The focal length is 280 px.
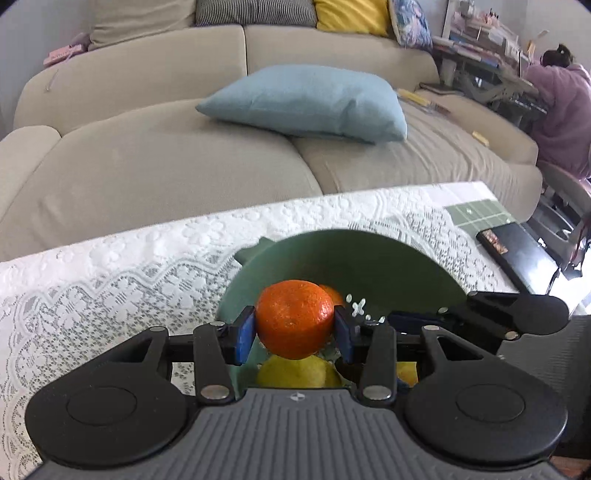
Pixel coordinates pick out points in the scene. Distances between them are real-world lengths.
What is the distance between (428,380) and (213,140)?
1.840 ft

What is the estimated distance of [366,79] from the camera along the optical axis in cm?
59.0

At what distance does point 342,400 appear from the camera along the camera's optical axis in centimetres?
5.8

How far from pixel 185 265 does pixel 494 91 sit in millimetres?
1629

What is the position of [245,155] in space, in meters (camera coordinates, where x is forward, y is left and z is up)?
(0.492, 0.096, 0.171)

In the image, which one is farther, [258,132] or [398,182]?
[258,132]

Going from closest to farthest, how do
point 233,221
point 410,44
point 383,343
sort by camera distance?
point 383,343
point 233,221
point 410,44

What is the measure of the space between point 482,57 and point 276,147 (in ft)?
3.75

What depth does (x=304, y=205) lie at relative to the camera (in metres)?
0.40

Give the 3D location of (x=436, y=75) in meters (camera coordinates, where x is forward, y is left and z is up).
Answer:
(1.106, -0.733, 0.903)

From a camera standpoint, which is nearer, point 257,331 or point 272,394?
point 272,394

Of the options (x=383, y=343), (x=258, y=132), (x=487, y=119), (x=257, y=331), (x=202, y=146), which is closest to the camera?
(x=383, y=343)

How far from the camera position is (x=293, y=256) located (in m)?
0.23

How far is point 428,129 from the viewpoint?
0.69 meters

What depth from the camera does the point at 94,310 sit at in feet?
0.80

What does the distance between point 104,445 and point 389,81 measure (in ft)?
4.52

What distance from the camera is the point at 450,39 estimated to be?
3.607ft

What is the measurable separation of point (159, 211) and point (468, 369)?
0.41 meters

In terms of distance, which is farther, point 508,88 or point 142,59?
point 508,88

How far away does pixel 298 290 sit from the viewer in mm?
141

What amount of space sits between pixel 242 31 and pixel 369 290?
102.9 centimetres

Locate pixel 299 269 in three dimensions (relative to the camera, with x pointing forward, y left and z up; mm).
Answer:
(240, -2, -20)

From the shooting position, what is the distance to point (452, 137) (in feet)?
2.23
